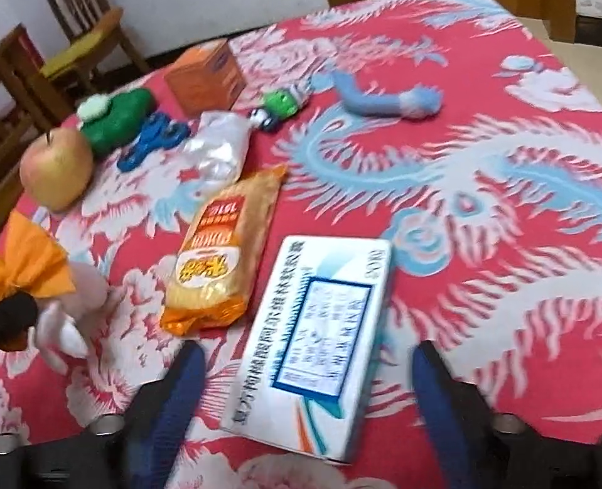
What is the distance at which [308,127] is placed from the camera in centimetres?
25.1

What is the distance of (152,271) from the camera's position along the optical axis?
0.22 metres

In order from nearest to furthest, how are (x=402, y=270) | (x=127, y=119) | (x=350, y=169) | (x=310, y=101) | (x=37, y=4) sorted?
(x=402, y=270) < (x=350, y=169) < (x=310, y=101) < (x=127, y=119) < (x=37, y=4)

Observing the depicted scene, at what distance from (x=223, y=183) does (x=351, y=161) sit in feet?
0.24

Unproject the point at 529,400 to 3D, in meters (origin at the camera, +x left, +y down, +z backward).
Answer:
(-0.083, 0.057, -0.115)

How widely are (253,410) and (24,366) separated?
0.659 ft

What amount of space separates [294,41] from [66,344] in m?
0.33

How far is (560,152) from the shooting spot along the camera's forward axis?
171 mm

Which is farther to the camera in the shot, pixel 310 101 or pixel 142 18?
pixel 142 18

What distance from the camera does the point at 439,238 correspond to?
0.556 ft

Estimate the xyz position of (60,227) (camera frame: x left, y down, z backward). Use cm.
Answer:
(21.2, -1.5, -29.6)

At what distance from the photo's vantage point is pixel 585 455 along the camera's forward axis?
0.06 metres

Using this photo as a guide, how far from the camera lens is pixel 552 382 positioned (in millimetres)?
115

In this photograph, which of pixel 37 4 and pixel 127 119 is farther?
pixel 37 4

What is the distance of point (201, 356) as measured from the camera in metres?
0.12

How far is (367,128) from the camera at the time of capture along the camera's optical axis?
0.757 feet

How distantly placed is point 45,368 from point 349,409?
8.18 inches

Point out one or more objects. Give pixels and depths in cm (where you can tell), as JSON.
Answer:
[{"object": "orange snack packet", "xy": [220, 256], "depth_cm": 17.8}, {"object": "clear plastic wrapper", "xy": [220, 149]}, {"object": "blue bone-shaped toy", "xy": [383, 99], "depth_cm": 22.1}]
